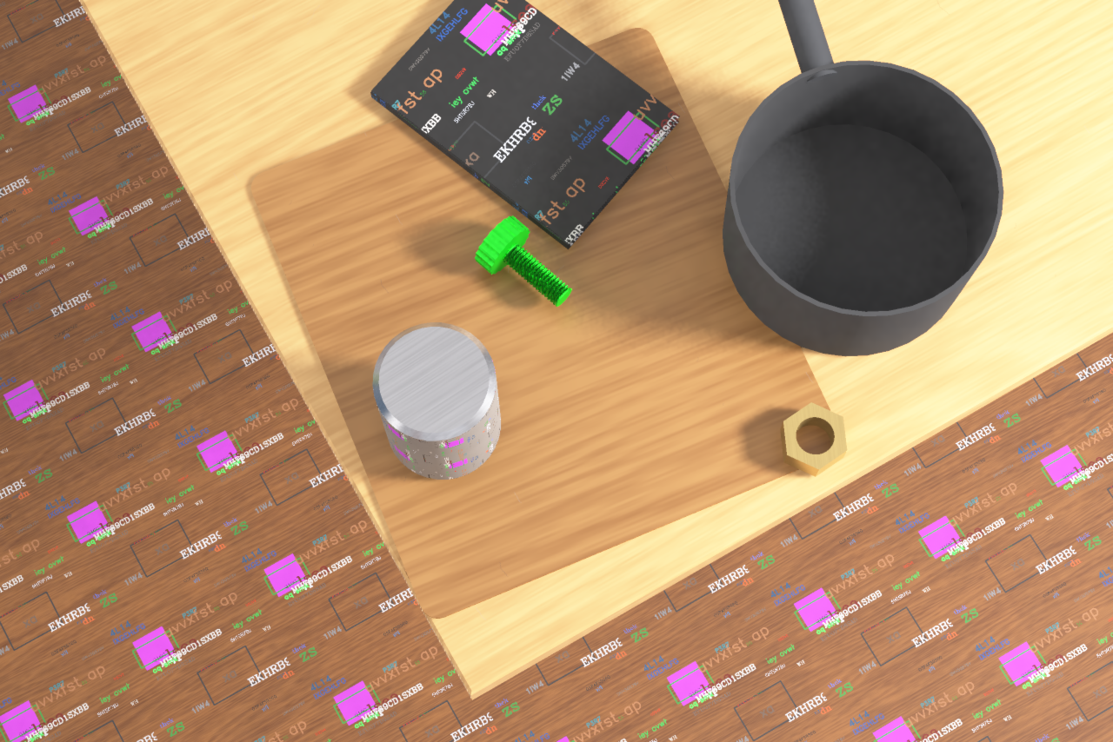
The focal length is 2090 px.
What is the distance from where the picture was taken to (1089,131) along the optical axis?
55.59 inches

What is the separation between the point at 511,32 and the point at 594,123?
0.087 m

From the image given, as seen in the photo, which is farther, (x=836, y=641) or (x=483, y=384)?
(x=836, y=641)

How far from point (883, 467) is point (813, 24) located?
0.948 meters

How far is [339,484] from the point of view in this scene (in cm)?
219.3

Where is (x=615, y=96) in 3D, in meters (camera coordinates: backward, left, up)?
(-1.406, -0.039, 0.185)

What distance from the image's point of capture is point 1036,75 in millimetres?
1423

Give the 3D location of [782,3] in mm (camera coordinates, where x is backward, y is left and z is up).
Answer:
(-1329, -143, 234)

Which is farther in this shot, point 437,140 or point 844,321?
point 437,140

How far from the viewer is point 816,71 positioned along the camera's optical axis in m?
1.319

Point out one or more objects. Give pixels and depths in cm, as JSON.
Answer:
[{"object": "nut", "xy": [823, 421], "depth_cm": 133.9}, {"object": "book", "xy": [526, 111], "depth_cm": 140.4}]

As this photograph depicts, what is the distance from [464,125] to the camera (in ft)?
4.596

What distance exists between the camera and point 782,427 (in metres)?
1.341

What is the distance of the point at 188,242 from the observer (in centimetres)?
226.7

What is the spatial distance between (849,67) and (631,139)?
0.159m

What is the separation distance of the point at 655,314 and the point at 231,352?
3.125 feet

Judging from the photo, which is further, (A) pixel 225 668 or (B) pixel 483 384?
(A) pixel 225 668

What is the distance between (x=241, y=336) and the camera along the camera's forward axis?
223.8 centimetres
